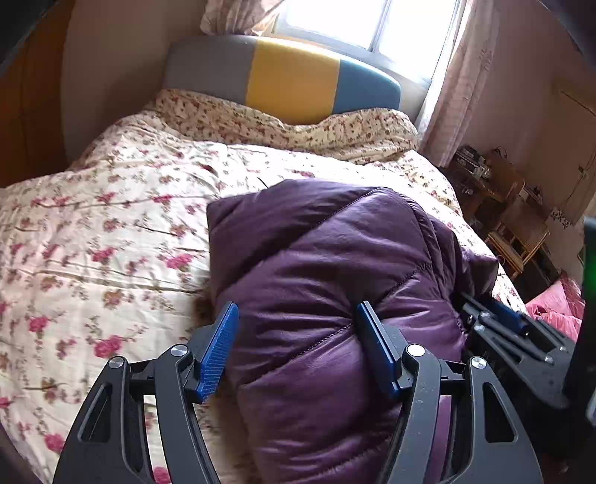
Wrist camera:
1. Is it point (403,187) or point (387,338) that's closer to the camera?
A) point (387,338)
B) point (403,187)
A
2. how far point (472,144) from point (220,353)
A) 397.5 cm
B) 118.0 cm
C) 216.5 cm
C
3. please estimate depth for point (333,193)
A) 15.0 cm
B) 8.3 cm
A
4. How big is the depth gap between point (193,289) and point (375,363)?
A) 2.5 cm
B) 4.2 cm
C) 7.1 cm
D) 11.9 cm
D
